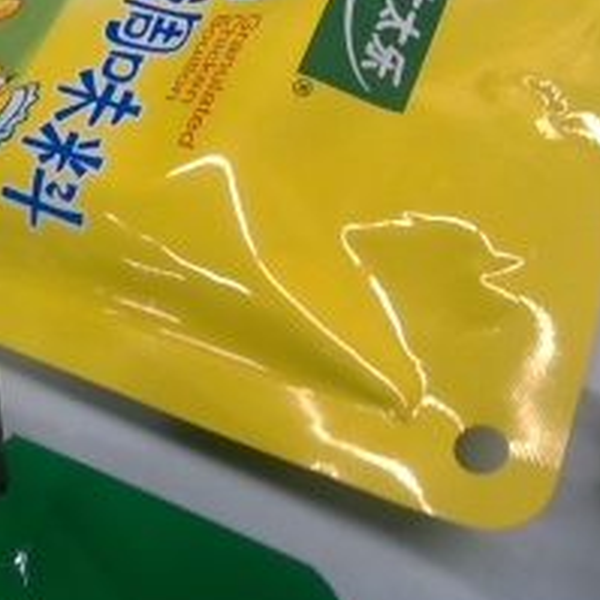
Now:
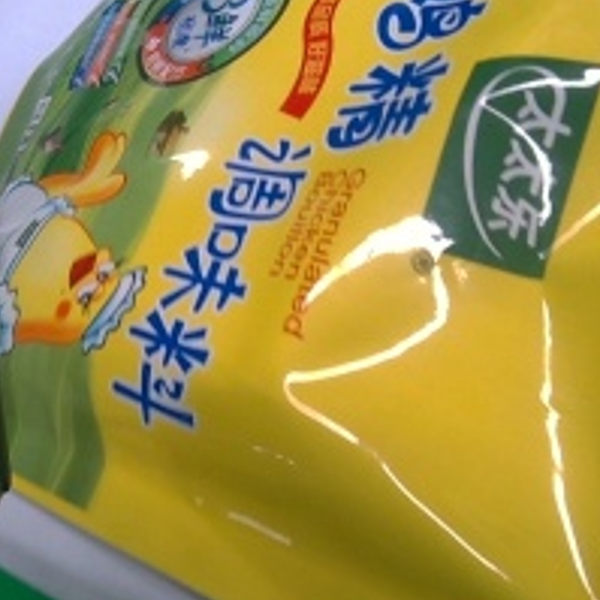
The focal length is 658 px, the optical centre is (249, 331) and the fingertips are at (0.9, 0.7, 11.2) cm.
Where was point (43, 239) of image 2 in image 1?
out of view
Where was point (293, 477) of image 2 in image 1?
[170, 266]
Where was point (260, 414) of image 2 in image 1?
[149, 212]
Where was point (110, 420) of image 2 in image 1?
out of view
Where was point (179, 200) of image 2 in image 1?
[74, 27]
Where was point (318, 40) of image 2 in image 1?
out of view
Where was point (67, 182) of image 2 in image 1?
out of view
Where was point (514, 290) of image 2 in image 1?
[378, 119]
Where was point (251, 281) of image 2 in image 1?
[147, 103]
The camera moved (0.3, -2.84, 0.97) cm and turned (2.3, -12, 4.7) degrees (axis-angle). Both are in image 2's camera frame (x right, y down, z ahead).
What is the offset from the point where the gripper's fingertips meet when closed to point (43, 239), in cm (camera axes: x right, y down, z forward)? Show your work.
Match in image 1: out of view, so can't triangulate
Depth ≈ 14.4 cm
Right of the camera = (x − centre x) × depth / focal length = (43 − 249) × 14.4 / 658 = -4.5 cm
Down from the camera = (y − centre y) × depth / focal length = (239 − 331) × 14.4 / 658 = -2.0 cm
From the fingertips = (right, down, depth) − fingertips = (-4.5, -2.0, 14.4) − (0.9, 0.7, 11.2) = (-5.4, -2.7, 3.2) cm
Would closing now pinch that exact spot? no
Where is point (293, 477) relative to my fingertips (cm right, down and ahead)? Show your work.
Match in image 1: (170, 266)
Lens distortion: small
Without the rotation = (170, 266) rotated by (-2.3, 12, -4.7) degrees = (304, 294)
Parallax in y = 294 − 477 = -183 px
Pixels from centre = 294 − 331 = -37 px
Depth = (focal length × move down − pixels from centre × move ahead) / parallax = (658 × (-2.84) − (-37) × 0.97) / (-183) = (-1868.72 − (-35.89)) / (-183) = -1832.83 / (-183) = 10.0 cm
Right of the camera = (x − centre x) × depth / focal length = (293 − 249) × 10.0 / 658 = 0.7 cm
Down from the camera = (y − centre y) × depth / focal length = (477 − 331) × 10.0 / 658 = 2.2 cm
From the fingertips = (right, down, depth) − fingertips = (0.7, 2.2, 10.0) − (0.9, 0.7, 11.2) = (-0.2, 1.5, -1.2) cm
Would closing now pinch that exact spot? maybe
